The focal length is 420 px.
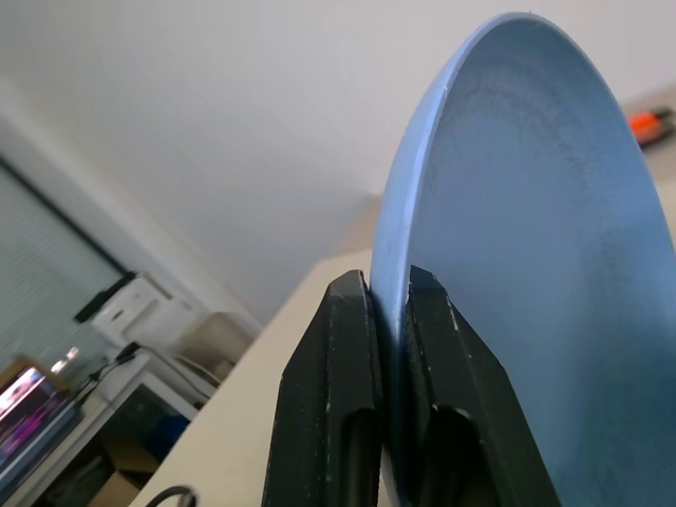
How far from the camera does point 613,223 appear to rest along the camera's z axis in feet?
0.601

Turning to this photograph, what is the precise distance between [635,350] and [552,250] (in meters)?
0.055

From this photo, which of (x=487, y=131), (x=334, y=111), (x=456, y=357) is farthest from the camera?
(x=334, y=111)

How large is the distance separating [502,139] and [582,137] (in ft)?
0.172

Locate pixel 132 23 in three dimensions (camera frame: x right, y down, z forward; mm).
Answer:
(-404, -464, 833)

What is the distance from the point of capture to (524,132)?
15.2 centimetres

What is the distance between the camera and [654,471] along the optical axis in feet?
0.468

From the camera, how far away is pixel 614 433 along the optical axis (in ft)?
0.498

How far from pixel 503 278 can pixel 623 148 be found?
92mm

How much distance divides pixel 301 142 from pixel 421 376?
32.60 inches

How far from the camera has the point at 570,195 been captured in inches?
6.92

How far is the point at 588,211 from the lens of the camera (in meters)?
0.181

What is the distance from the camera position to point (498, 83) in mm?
135

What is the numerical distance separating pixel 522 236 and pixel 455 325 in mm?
99

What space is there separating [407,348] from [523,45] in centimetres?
11.6

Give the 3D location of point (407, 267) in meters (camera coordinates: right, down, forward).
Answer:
(0.013, 0.003, 0.075)

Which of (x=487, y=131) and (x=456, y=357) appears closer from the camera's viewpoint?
(x=456, y=357)

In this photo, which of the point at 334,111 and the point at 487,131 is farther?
the point at 334,111

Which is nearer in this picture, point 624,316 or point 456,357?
point 456,357

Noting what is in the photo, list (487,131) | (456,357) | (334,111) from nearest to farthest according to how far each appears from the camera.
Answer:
(456,357), (487,131), (334,111)

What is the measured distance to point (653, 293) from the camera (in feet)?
0.584

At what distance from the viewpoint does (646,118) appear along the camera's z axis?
16.03 inches

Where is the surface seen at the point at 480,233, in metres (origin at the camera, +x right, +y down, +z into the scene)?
(0.047, -0.006, 0.133)
